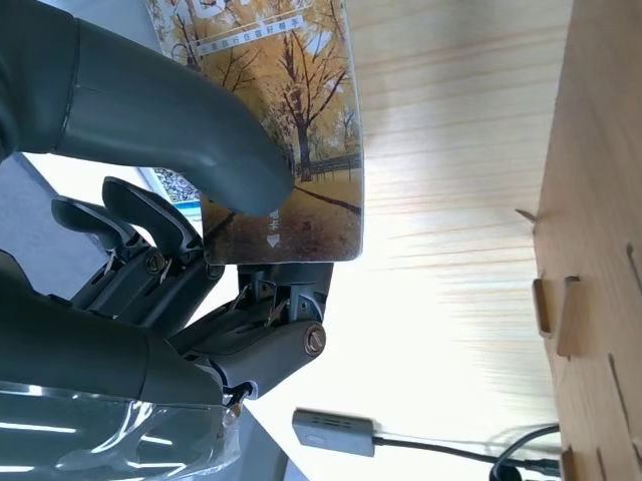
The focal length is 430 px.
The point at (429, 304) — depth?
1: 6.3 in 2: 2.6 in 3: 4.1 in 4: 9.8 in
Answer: 4
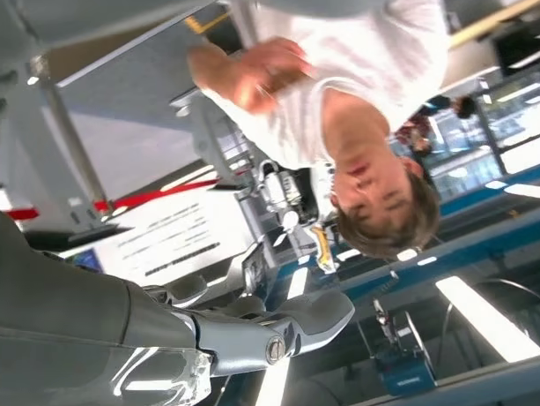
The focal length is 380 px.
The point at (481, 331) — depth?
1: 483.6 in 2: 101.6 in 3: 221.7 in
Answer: 2
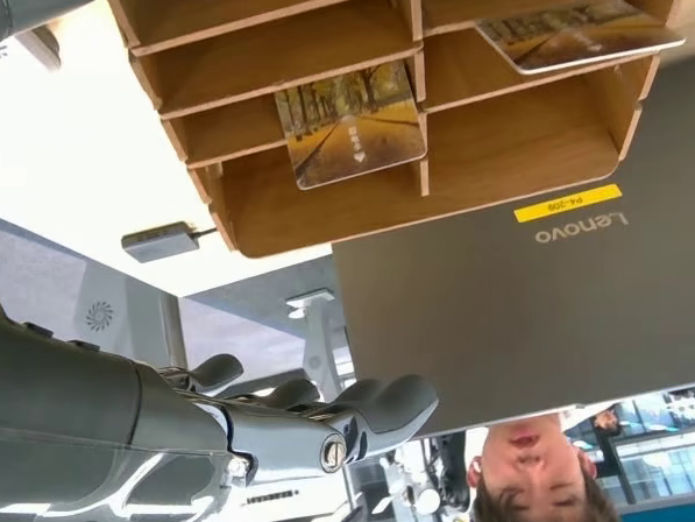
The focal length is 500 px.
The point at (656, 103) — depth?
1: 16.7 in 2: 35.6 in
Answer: 1
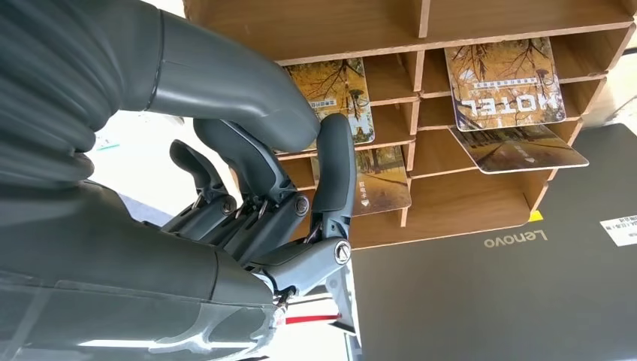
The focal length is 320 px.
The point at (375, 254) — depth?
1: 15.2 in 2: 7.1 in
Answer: 1
